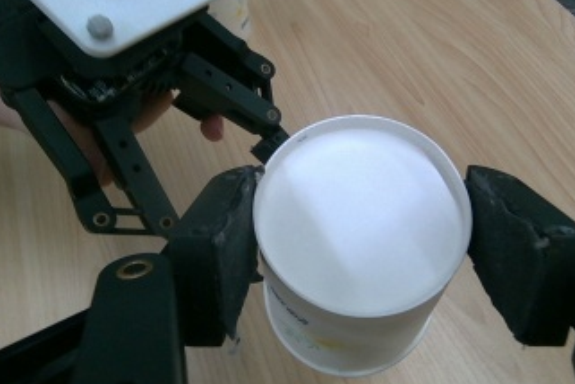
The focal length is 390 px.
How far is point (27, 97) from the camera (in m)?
0.129
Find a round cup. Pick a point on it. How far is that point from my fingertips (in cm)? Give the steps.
Where the fingertips would meet: pixel (359, 196), depth ≈ 11.2 cm
Round cup: pixel (362, 214), depth ≈ 9.1 cm
Ahead = object depth − fingertip depth = 9.1 − 11.2 = -2.1 cm
Right of the fingertips ≈ -0.1 cm
Down from the fingertips ≈ 0.3 cm
Total distance = √(ahead² + right² + down²) = √((-2.1)² + (-0.1)² + 0.3²) = 2.1 cm
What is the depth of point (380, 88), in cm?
34.0
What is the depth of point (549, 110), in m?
0.324
